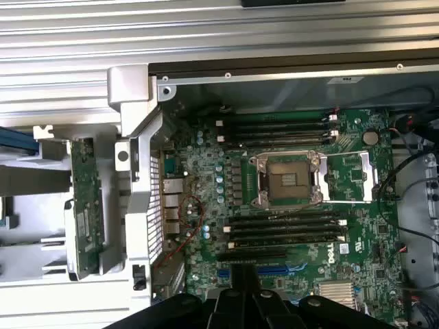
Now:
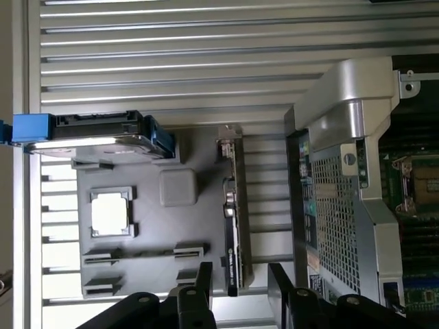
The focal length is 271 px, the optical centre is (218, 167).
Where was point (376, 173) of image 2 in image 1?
[145, 167]
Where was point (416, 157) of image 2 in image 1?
[271, 153]
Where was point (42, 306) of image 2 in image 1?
out of view
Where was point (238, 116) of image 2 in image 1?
[113, 116]
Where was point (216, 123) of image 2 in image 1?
[92, 123]
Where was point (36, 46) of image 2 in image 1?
out of view
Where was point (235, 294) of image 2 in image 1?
[76, 278]
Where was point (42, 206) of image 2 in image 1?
out of view
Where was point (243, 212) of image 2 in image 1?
[114, 205]
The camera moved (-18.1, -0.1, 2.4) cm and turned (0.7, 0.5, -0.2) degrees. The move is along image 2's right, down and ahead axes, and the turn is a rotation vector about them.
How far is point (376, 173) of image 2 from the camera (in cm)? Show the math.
In image 1: (145, 167)
Lens distortion: small
Without the rotation = (145, 167) rotated by (-0.7, -0.5, 0.2) degrees = (142, 170)
Parallax in x = 142 - 376 = -234 px
Pixels from centre = 142 - 218 = -76 px
Depth = (focal length * move right - pixels from centre * move ahead) / parallax = (271 * (-18.1) - (-76) * 2.4) / (-234) = (-4905.1 - (-182.4)) / (-234) = -4722.7 / (-234) = 20.2 cm
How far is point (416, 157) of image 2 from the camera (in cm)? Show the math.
In image 1: (271, 153)
Lens distortion: small
Without the rotation = (271, 153) rotated by (-0.7, -0.5, 0.2) degrees = (269, 157)
Parallax in x = 269 - 416 = -147 px
Pixels from centre = 269 - 218 = 51 px
Depth = (focal length * move right - pixels from centre * move ahead) / parallax = (271 * (-18.1) - 51 * 2.4) / (-147) = (-4905.1 - 122.4) / (-147) = -5027.5 / (-147) = 34.2 cm
